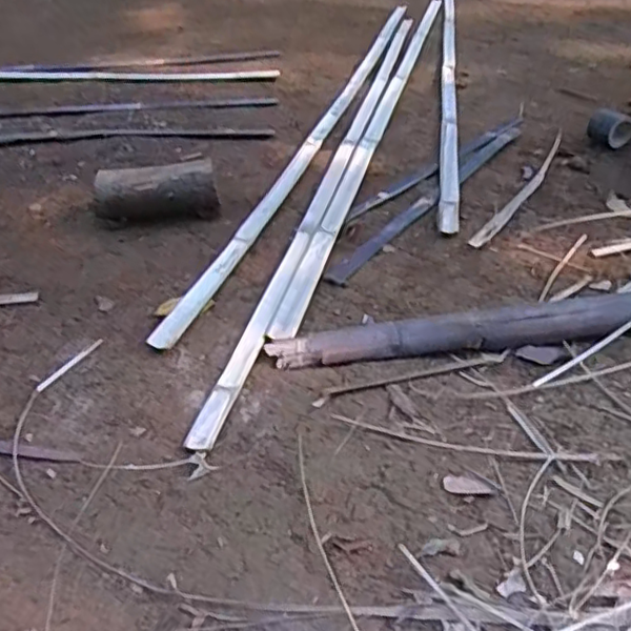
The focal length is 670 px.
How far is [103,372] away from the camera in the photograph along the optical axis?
120.2 centimetres

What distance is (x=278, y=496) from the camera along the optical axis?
3.122ft

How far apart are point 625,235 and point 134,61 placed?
2017 mm

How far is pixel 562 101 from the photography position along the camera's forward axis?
2154 millimetres

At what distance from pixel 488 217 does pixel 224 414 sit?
2.766 feet

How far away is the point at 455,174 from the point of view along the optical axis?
1.73 meters

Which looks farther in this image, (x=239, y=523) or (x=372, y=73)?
(x=372, y=73)

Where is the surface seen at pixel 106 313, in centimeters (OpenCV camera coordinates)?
(-42.6, -0.3, 135.8)

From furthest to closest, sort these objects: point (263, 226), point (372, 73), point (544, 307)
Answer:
point (372, 73)
point (263, 226)
point (544, 307)

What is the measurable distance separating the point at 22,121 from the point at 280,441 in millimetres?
1742

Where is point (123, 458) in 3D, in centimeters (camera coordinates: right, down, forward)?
(-29.8, 22.1, 103.4)

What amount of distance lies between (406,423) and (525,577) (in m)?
0.31

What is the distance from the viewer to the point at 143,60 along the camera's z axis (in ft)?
8.81

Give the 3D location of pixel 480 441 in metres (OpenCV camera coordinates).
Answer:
(0.255, 0.195, 1.032)

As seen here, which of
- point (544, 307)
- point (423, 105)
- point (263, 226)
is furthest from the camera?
point (423, 105)

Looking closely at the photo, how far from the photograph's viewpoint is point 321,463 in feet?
3.28

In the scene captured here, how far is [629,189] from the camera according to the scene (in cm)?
170.0

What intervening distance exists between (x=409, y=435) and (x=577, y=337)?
377mm

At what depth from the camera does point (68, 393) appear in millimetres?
1160

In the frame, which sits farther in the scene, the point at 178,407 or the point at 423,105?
the point at 423,105

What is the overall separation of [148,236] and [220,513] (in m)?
0.84

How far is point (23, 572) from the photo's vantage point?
0.88 meters

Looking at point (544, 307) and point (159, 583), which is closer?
point (159, 583)
